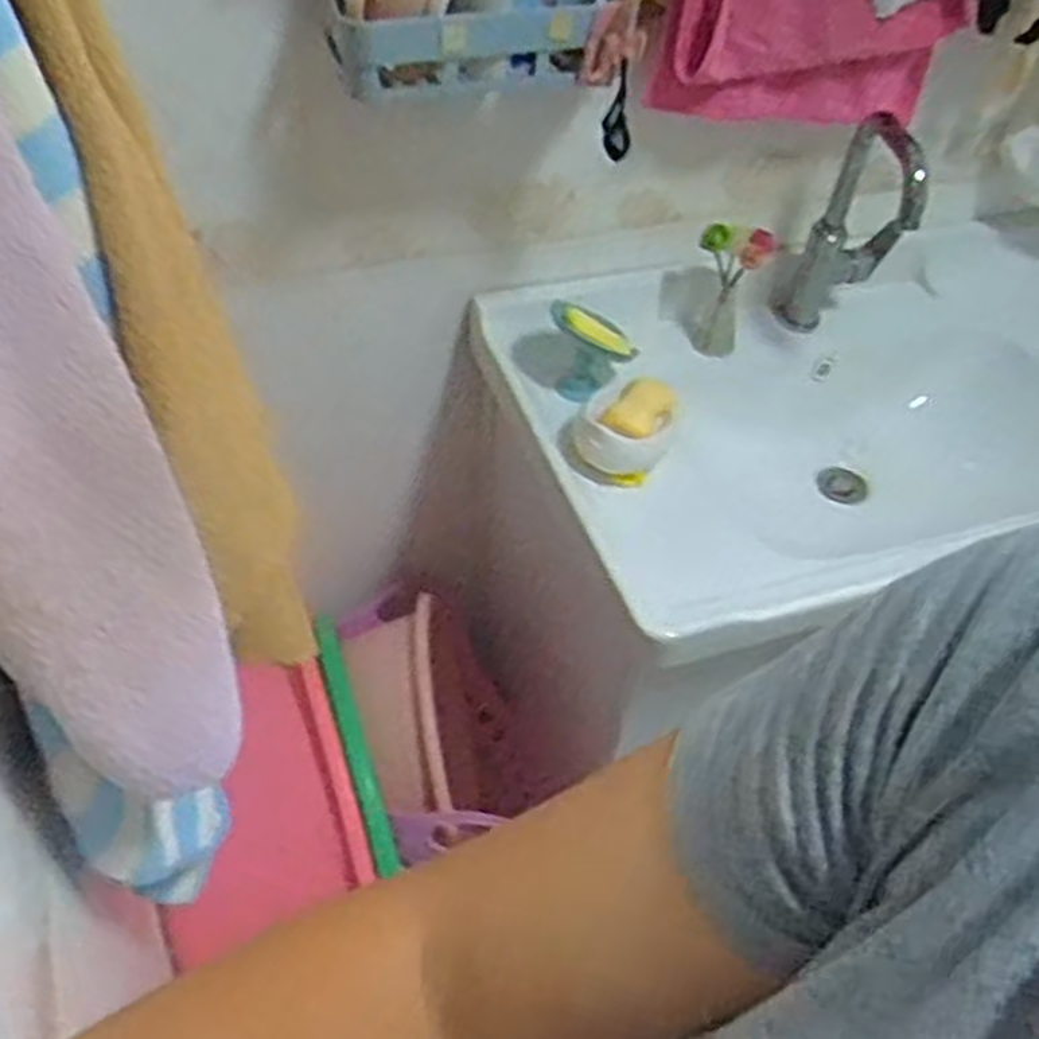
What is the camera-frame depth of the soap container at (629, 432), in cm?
105.0
